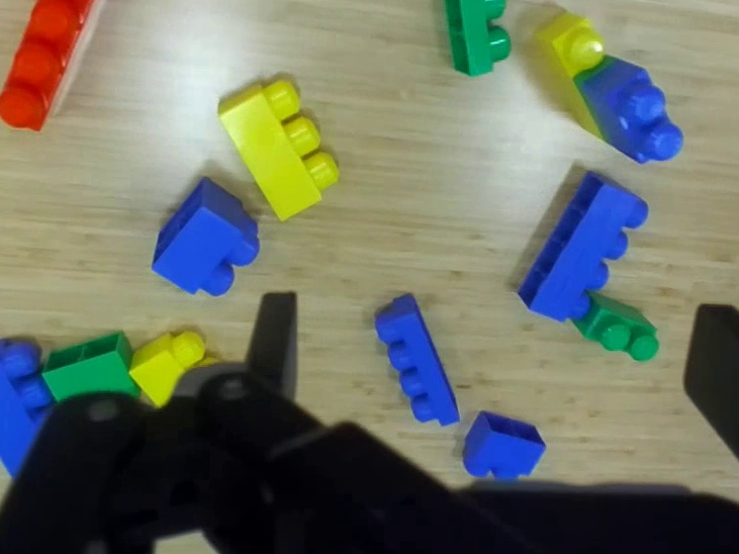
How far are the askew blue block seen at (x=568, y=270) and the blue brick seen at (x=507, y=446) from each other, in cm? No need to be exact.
19 cm.
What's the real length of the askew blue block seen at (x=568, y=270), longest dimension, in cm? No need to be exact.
13 cm.
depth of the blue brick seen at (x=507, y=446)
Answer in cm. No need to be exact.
70 cm.
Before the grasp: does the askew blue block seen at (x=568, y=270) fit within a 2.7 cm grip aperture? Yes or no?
No.
